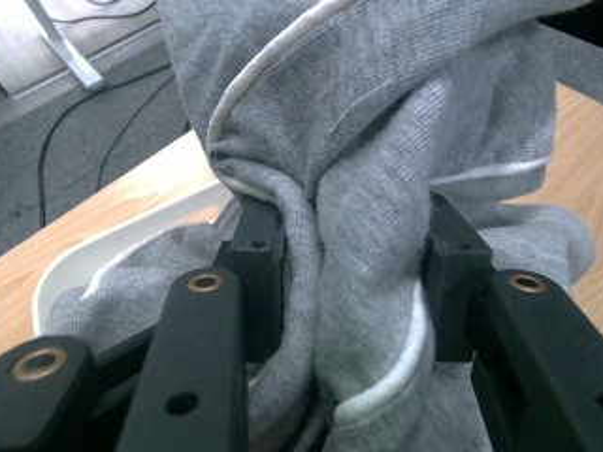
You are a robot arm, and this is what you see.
The estimated depth of the cloth at [370, 189] from the camera is 0.080 meters.
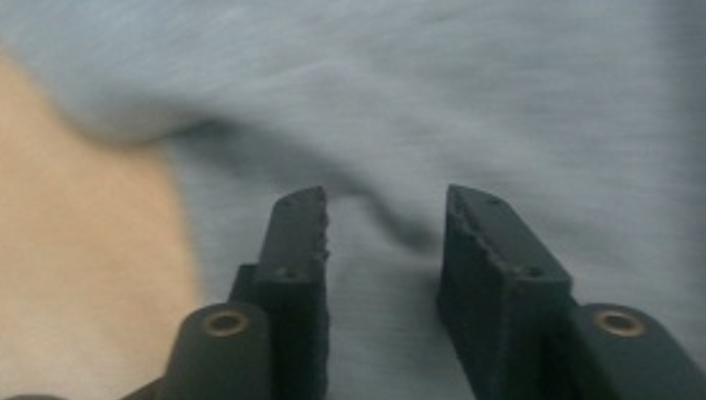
The estimated depth of the grey cloth at [511, 49] from the camera is 0.150 meters.
